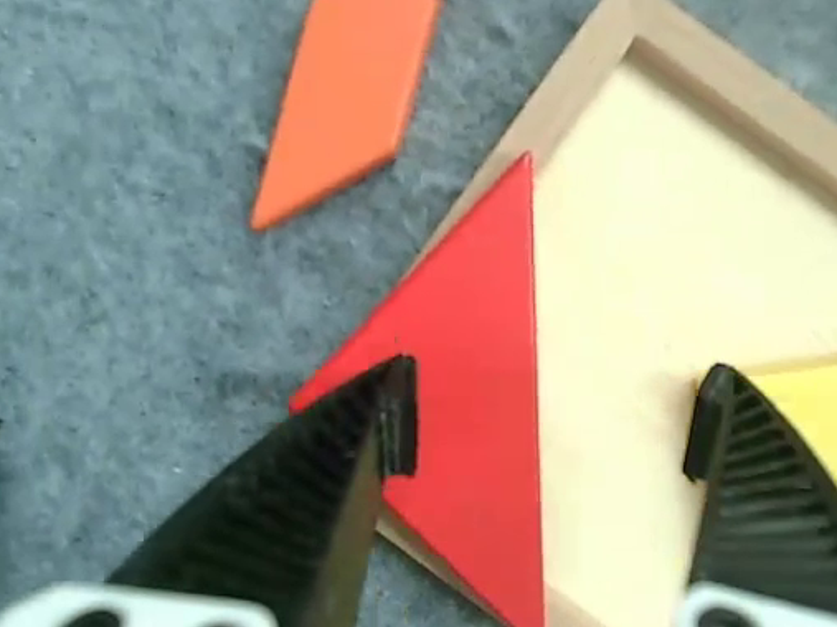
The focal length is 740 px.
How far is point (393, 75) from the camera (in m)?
0.153
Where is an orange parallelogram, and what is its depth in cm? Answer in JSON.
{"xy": [357, 73], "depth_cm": 15.3}
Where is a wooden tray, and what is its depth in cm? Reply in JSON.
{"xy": [662, 27], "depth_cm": 15.2}
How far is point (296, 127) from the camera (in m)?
0.153
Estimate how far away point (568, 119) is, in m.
0.158
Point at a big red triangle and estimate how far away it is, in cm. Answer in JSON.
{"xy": [472, 353], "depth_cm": 14.0}
